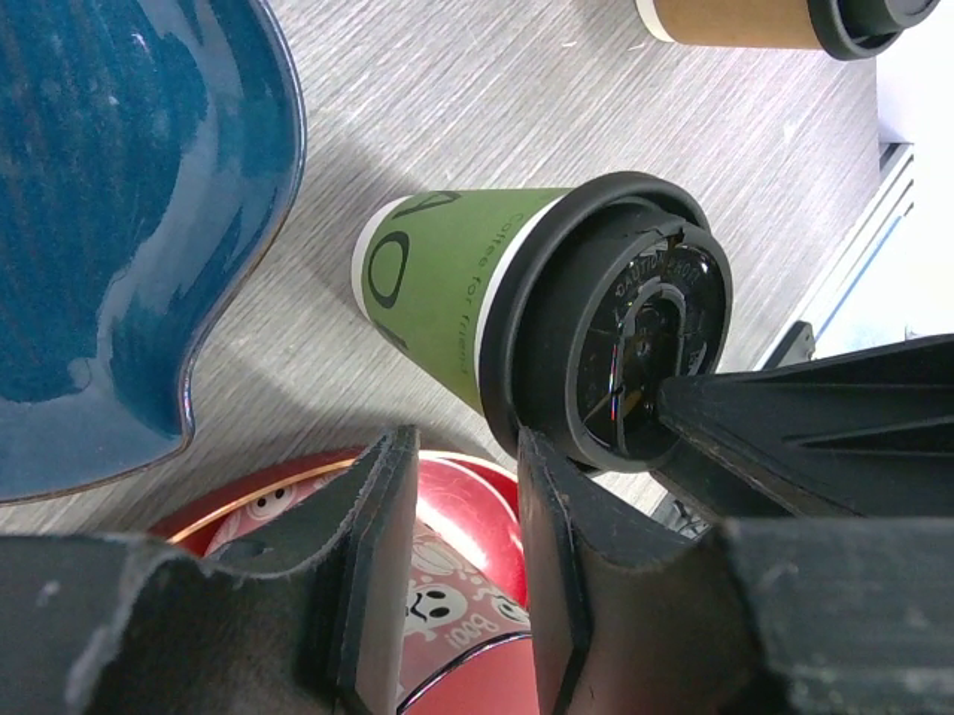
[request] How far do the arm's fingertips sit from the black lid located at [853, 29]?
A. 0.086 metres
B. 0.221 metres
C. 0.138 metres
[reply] B. 0.221 metres
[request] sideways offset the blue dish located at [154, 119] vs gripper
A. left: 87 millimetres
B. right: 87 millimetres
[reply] A. left: 87 millimetres
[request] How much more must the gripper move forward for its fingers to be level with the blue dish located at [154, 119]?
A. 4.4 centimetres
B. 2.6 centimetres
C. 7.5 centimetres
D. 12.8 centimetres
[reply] C. 7.5 centimetres
